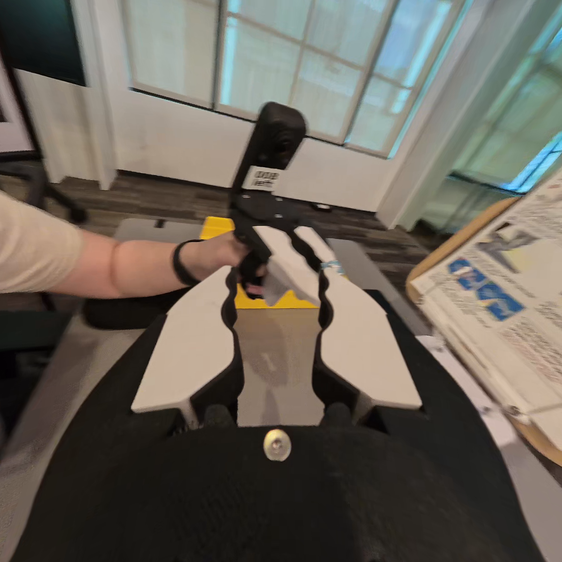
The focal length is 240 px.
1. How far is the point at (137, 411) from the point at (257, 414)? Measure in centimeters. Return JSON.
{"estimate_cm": 33.3}
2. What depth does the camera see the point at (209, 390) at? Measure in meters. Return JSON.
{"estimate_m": 0.066}
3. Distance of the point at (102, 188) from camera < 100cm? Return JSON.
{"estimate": false}
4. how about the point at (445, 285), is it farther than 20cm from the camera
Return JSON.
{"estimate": true}
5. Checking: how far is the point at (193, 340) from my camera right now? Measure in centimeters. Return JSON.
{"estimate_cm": 8.1}
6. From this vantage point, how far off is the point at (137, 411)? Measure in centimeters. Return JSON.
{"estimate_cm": 6.1}
